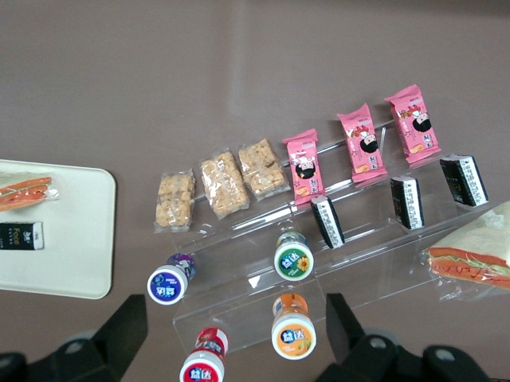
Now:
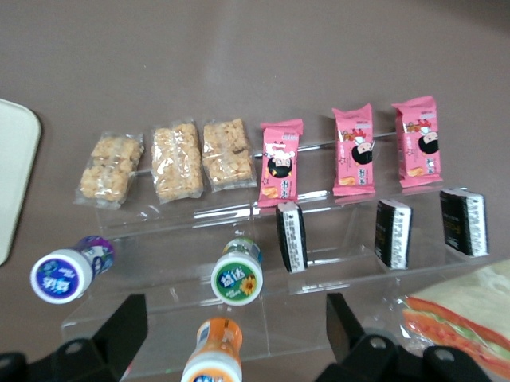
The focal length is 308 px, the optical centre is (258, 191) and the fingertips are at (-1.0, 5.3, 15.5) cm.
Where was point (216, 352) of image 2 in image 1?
[291, 313]
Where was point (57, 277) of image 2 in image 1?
[165, 285]
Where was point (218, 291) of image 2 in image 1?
[282, 273]
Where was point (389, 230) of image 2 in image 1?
[402, 200]
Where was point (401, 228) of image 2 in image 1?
[411, 196]
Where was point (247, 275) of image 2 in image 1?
[300, 256]
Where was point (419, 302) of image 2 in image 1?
[438, 249]
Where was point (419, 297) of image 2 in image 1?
[437, 246]
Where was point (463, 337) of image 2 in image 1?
[474, 267]
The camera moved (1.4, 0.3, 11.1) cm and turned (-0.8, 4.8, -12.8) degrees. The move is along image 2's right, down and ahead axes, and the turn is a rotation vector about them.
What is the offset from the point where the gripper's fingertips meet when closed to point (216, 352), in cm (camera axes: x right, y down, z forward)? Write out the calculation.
Same point in image 1: (291, 313)
Lens distortion: small
Without the rotation = (291, 313) rotated by (0.8, -4.8, 12.8) degrees = (238, 309)
Disparity in y = 309 − 352 = -43 px
Pixels from centre = 309 − 191 = 118 px
Depth = (focal length × move down − pixels from centre × move ahead) ÷ disparity = (308 × 0.3 − 118 × 11.1) ÷ (-43) = (92.4 − 1309.8) ÷ (-43) = -1217.4 ÷ (-43) = 28.3 cm
Right of the camera ≈ -3.9 cm
Down from the camera ≈ 15.0 cm
Offset = (right, down, depth) − fingertips = (-3.9, 15.0, 28.3) − (-1.0, 5.3, 15.5) = (-2.9, 9.7, 12.8) cm
Between the fingers? no
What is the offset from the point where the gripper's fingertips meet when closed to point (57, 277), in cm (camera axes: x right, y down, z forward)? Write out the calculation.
Same point in image 1: (165, 285)
Lens distortion: small
Without the rotation = (165, 285) rotated by (0.8, -4.8, 12.8) degrees = (118, 257)
Disparity in x = 118 − 57 = 61 px
Pixels from centre = 118 − 258 = -140 px
Depth = (focal length × move right − pixels from centre × move ahead) ÷ disparity = (308 × 1.4 − (-140) × 11.1) ÷ 61 = (431.2 − (-1554)) ÷ 61 = 1985.2 ÷ 61 = 32.5 cm
Right of the camera ≈ -21.5 cm
Down from the camera ≈ 9.2 cm
Offset = (right, down, depth) − fingertips = (-21.5, 9.2, 32.5) − (-1.0, 5.3, 15.5) = (-20.5, 3.9, 17.0) cm
Between the fingers? no
